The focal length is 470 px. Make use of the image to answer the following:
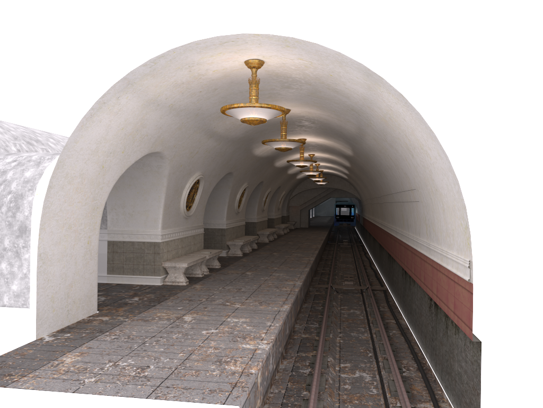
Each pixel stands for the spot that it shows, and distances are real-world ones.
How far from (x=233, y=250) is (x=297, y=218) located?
790 inches

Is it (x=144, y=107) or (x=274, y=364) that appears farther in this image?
(x=144, y=107)

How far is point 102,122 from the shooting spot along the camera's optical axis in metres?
6.73

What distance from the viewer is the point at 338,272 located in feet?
66.9

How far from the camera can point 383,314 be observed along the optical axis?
1249 centimetres

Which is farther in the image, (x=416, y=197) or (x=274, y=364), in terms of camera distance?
(x=416, y=197)

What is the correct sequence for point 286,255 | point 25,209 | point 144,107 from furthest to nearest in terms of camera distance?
1. point 286,255
2. point 25,209
3. point 144,107

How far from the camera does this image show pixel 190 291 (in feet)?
32.4

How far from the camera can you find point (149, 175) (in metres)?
10.3

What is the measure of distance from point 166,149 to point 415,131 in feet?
16.5

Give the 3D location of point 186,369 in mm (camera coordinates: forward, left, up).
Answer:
(5296, 959, -1860)

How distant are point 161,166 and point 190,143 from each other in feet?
2.65

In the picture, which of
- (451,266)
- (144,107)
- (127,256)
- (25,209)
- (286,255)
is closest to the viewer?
(451,266)

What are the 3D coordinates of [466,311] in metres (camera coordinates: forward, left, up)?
(5.81, -2.41, -1.32)

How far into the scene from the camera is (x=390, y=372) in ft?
26.6

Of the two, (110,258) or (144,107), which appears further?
(110,258)

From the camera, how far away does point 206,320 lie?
7498 millimetres

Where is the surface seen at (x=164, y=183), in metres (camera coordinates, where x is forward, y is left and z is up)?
(10.36, 2.35, 0.45)

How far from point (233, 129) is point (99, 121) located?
505 centimetres

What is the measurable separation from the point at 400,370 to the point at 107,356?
4918mm

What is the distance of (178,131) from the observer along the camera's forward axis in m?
9.16

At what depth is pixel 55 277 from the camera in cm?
677

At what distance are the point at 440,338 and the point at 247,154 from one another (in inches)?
347
